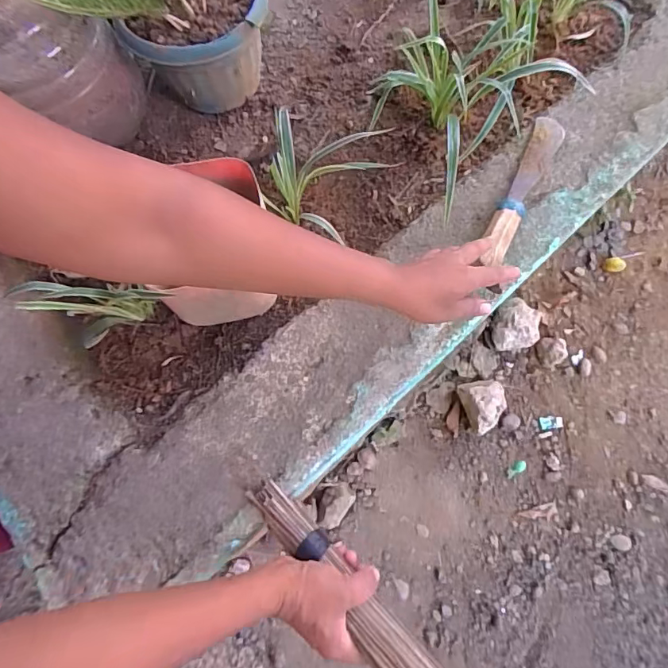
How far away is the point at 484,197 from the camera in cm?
61.1

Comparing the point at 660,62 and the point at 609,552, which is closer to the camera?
the point at 660,62

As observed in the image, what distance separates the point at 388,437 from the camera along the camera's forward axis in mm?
1116

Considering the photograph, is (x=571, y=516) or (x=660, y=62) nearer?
(x=660, y=62)

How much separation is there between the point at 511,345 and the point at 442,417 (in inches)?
9.17

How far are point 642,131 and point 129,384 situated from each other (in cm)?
74.1

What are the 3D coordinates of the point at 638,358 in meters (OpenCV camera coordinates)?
(0.717, 0.051, 1.130)

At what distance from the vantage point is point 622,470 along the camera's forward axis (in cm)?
107.1

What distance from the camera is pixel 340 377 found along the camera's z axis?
1.829 ft

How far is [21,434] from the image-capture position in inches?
22.25

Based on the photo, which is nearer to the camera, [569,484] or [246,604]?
[246,604]

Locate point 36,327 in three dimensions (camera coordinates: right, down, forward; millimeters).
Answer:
(-362, -12, 595)

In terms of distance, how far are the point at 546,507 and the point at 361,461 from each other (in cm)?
40.3

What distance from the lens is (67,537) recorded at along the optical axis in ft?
1.747

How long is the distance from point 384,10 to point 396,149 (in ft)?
0.944

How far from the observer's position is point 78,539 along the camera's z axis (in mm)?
530

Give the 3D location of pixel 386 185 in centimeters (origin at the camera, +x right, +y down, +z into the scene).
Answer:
(7.3, -20.8, 63.9)

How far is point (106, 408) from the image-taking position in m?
0.572

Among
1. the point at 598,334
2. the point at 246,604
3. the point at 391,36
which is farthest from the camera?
the point at 598,334

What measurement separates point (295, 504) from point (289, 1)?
2.491 ft

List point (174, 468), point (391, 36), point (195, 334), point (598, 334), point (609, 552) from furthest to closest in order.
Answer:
1. point (598, 334)
2. point (609, 552)
3. point (391, 36)
4. point (195, 334)
5. point (174, 468)

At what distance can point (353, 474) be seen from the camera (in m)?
1.085
